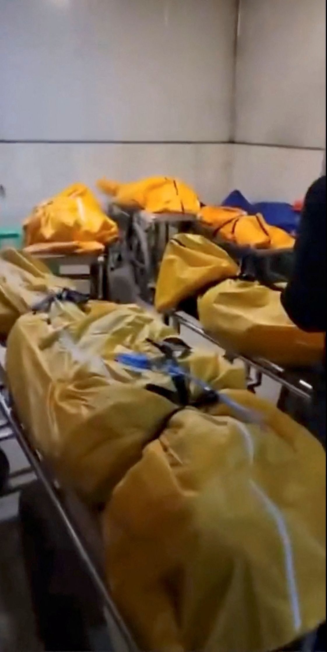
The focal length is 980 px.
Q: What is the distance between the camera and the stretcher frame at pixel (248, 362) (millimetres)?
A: Roughly 4451 mm from the viewpoint.
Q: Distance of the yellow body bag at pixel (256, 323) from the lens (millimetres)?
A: 4358 mm, roughly.
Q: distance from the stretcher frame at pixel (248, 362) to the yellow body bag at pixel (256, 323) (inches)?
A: Looks like 7.9 in.
